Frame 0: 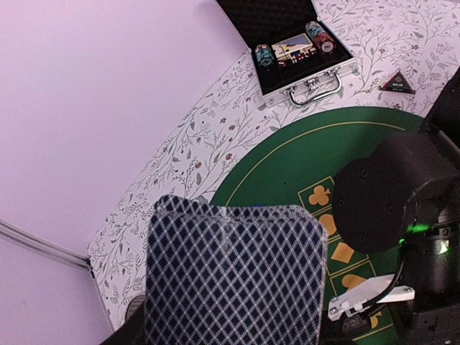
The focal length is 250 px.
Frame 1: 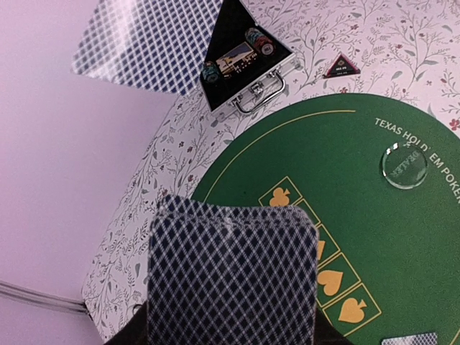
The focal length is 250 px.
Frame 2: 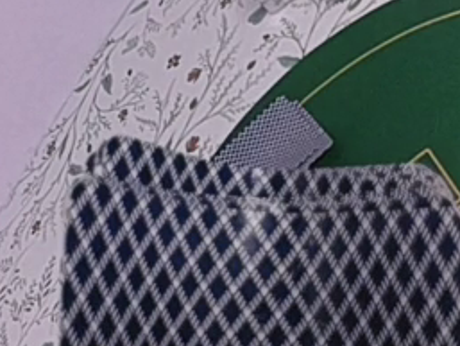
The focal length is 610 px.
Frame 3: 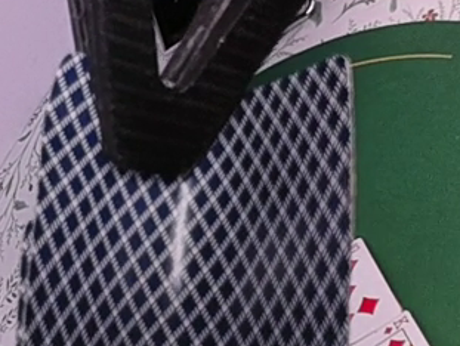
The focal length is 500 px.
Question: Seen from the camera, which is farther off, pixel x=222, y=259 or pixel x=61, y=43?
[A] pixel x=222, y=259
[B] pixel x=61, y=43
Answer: [B] pixel x=61, y=43

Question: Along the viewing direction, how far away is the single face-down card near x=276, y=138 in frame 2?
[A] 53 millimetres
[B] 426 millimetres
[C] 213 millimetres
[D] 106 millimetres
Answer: [B] 426 millimetres

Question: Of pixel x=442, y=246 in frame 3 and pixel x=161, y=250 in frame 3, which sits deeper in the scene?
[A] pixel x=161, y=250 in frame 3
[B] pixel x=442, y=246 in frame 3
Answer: [B] pixel x=442, y=246 in frame 3

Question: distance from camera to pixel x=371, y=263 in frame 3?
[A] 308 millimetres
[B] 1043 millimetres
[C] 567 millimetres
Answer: [A] 308 millimetres

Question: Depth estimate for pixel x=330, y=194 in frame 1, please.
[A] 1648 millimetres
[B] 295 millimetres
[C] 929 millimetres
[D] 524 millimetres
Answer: [B] 295 millimetres

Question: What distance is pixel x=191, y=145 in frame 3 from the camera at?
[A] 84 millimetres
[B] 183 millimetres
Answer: [A] 84 millimetres

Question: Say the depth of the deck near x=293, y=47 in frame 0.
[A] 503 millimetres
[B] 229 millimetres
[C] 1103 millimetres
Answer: [A] 503 millimetres

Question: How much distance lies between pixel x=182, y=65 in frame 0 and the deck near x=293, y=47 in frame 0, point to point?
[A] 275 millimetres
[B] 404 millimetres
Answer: [A] 275 millimetres

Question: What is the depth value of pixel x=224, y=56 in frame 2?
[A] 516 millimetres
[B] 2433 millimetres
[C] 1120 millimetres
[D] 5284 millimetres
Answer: [A] 516 millimetres

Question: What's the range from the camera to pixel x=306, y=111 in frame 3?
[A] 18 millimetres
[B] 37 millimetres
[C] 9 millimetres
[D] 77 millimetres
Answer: [D] 77 millimetres

